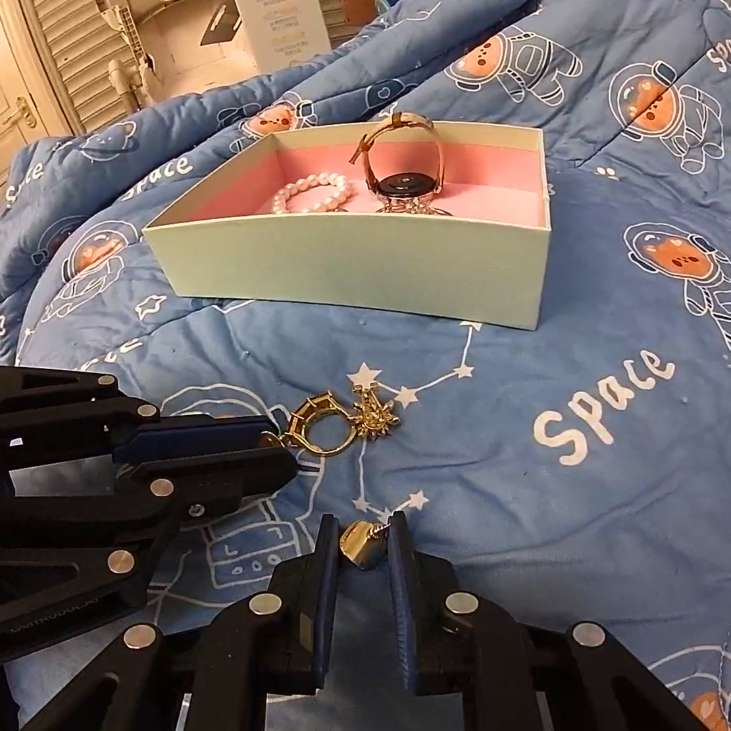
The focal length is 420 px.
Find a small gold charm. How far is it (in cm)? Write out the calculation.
Location: (364, 546)
Edge pixels: (358, 567), (366, 521)
Apparent size = sqrt((366 - 358)**2 + (567 - 521)**2) = 47 px
Actual size ~ 1.4 cm
Depth = focal length * actual size / apparent size = 420 * 1.4 / 47 = 12.5 cm
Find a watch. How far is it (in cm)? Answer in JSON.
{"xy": [401, 192], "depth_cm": 23.5}
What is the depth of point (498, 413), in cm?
14.1
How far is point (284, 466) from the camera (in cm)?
13.7
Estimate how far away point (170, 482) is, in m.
0.109
